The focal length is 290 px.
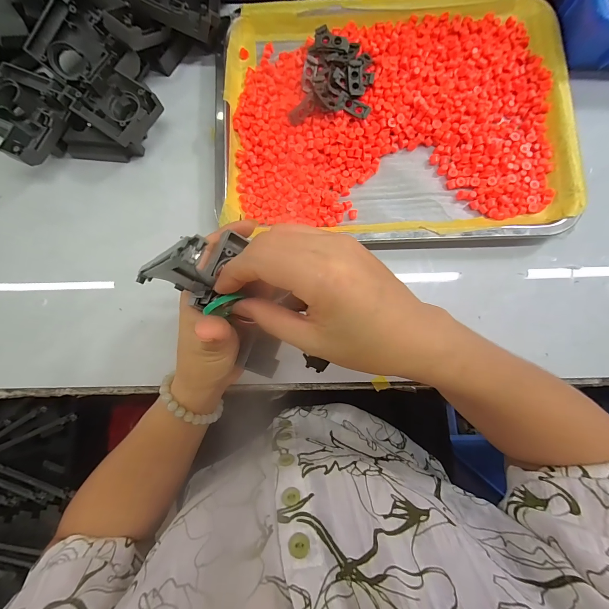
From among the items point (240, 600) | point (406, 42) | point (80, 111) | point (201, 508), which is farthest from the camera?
point (406, 42)

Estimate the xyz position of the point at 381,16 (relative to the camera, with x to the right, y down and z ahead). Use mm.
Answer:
(81, -307, 304)

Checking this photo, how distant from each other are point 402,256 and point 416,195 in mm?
65

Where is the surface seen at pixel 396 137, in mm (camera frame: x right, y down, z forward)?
(94, -173, 300)

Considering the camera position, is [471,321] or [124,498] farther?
[471,321]

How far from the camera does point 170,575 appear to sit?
0.172 metres

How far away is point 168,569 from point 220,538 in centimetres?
3.1

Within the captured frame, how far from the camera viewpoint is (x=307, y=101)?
0.282 m

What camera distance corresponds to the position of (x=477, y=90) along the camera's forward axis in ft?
0.976

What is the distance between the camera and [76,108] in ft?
0.872

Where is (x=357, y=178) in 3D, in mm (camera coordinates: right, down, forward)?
(53, -129, 296)

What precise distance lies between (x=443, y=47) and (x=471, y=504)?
42.4cm

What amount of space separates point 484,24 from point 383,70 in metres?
0.118

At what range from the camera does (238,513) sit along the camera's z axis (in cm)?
20.6

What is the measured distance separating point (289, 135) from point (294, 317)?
22.2 cm

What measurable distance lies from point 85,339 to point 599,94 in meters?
0.598

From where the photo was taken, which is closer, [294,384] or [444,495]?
[444,495]

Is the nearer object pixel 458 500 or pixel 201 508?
pixel 201 508

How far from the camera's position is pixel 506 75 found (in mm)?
299

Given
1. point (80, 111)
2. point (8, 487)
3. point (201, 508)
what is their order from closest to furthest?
point (201, 508)
point (80, 111)
point (8, 487)

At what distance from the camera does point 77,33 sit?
0.912 feet

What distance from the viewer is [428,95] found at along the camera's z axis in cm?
29.3

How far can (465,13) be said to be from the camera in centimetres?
30.7
